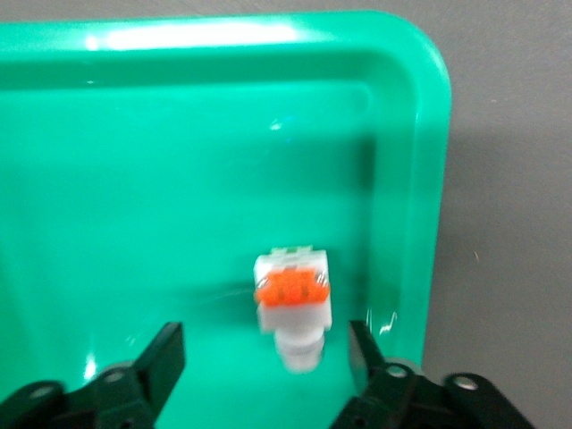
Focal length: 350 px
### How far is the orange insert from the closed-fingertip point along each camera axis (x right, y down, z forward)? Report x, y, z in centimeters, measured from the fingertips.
1.1, -3.0, 0.2

